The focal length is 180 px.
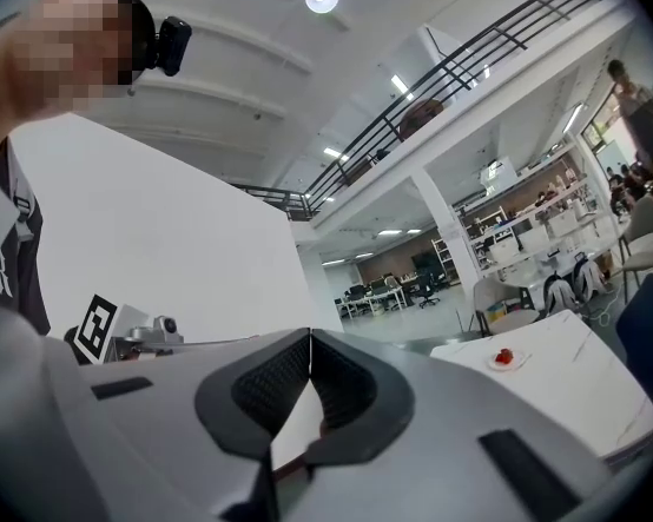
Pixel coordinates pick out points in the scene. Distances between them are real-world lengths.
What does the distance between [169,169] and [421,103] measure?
3594 millimetres

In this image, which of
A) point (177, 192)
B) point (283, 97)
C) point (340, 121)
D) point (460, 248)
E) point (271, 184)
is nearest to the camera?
point (177, 192)

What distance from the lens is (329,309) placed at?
16.187 feet

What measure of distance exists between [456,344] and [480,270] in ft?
5.905

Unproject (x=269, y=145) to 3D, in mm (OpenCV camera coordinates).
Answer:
(-1724, -3523, 4624)

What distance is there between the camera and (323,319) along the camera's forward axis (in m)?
4.715

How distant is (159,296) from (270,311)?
2.254ft

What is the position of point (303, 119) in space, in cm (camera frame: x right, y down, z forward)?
(-53.9, -355.5, 367.5)

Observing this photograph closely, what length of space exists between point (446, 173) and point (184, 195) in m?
4.052

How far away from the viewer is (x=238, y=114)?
11.043 feet

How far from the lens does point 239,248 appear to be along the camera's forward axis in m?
1.177

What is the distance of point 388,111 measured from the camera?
95.47 inches

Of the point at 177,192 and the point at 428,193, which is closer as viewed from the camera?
the point at 177,192

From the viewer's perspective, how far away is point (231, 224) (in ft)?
3.906

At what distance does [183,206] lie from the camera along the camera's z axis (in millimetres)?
952

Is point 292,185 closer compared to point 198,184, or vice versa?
point 198,184

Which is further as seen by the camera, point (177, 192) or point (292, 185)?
point (292, 185)

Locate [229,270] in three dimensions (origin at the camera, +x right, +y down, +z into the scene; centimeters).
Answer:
(-63.0, 6.9, 106.5)

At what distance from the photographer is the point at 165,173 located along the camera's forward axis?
90.0 centimetres

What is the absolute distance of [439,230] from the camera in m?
2.168

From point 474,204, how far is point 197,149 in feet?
21.071

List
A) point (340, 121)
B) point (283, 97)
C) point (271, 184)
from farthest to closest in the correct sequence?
point (271, 184), point (340, 121), point (283, 97)

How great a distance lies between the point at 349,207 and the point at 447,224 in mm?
1694
